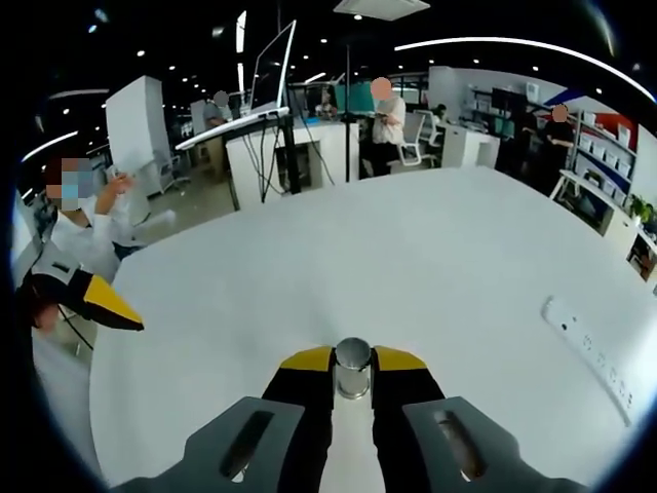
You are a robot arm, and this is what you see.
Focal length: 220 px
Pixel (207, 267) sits 26 cm from the camera.
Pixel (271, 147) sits 152 cm from the camera.
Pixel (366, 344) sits 11 cm from the camera.
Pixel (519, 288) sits 21 cm from the camera.
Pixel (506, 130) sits 230 cm from the camera.
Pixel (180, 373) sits 14 cm from the camera.
